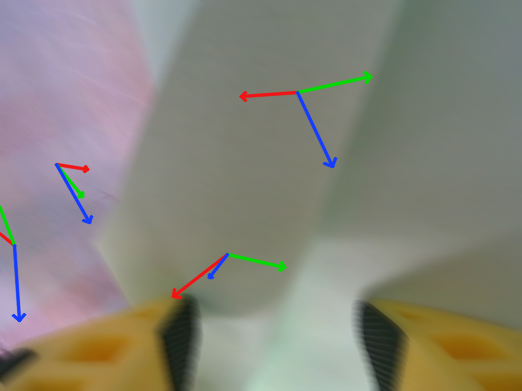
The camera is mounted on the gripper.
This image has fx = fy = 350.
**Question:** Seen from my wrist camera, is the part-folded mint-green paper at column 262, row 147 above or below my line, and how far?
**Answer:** up: 1.9 inches

